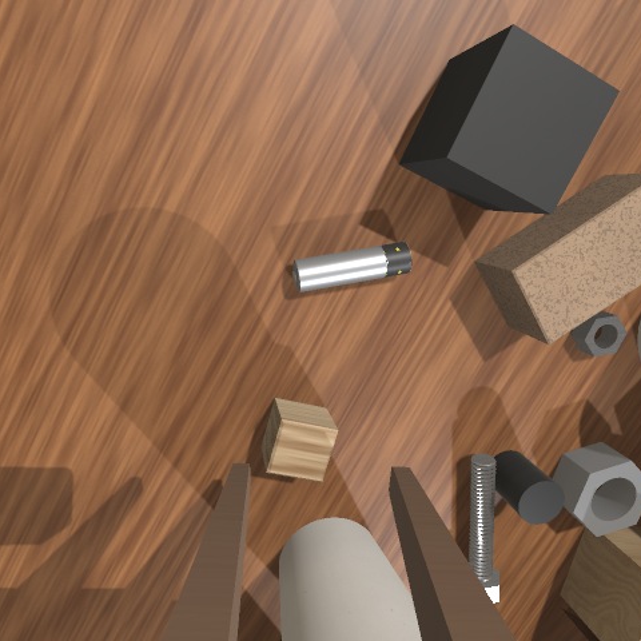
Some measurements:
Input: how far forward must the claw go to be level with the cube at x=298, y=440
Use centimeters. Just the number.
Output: 8
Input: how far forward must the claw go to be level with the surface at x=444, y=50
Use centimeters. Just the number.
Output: 14
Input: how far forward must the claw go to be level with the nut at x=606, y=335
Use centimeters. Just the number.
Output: 13
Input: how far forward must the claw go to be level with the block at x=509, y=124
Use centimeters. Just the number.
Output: 9
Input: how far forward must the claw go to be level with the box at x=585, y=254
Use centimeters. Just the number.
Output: 10
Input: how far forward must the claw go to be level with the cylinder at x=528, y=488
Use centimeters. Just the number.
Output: 9
